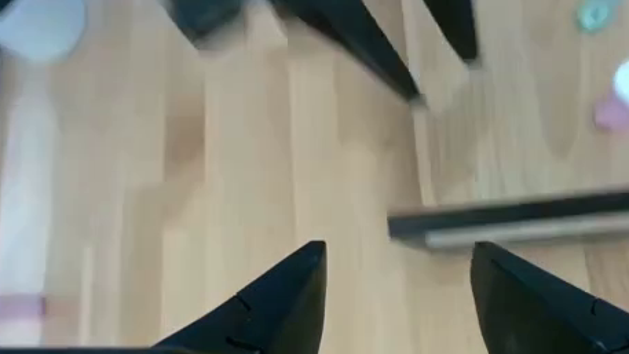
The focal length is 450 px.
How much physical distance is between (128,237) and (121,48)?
0.715 feet

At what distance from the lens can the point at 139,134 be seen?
49.2cm

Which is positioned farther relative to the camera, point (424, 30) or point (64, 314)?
point (64, 314)

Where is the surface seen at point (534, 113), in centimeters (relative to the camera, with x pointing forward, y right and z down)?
(31.9, 16.4, -4.7)

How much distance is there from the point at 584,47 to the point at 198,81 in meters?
0.362

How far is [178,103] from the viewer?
1.592ft

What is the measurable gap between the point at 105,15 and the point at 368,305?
452mm

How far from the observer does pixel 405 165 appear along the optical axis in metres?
0.388

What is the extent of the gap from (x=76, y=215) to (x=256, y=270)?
0.219 m

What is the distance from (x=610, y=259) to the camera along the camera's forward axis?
31.6 centimetres

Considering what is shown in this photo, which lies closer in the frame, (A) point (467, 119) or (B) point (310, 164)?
(A) point (467, 119)

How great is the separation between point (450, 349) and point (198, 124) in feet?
1.055

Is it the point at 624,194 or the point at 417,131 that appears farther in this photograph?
the point at 417,131

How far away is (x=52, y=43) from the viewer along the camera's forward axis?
0.538 meters

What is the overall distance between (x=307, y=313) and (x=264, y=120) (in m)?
0.370

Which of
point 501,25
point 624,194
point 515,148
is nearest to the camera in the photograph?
point 624,194

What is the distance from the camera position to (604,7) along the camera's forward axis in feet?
0.970

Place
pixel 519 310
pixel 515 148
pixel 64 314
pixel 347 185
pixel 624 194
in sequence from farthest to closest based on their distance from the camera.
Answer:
pixel 64 314
pixel 347 185
pixel 515 148
pixel 624 194
pixel 519 310

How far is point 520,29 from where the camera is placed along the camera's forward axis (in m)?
0.337

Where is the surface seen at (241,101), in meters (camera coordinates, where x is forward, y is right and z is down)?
(0.460, -0.072, -0.076)

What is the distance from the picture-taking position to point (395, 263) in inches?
14.56

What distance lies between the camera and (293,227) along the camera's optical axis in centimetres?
40.8

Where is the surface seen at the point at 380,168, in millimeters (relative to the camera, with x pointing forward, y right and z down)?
(394, 60, -7)
